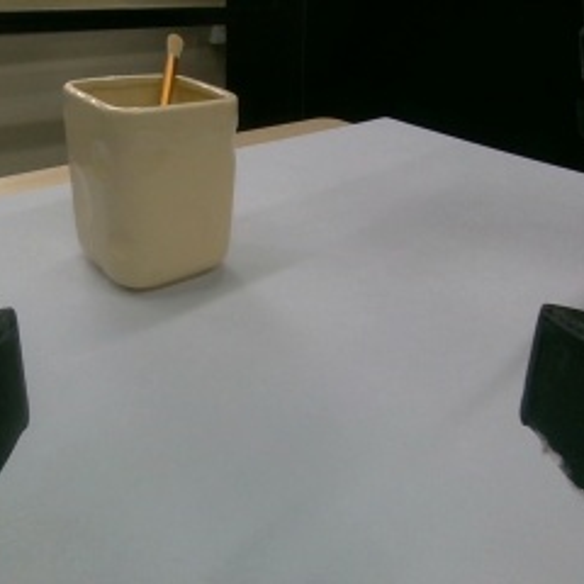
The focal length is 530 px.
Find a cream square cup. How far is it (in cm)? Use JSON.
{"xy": [152, 152], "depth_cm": 27.3}
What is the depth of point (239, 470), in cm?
21.5
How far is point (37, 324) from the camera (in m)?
0.293
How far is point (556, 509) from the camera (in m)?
0.206
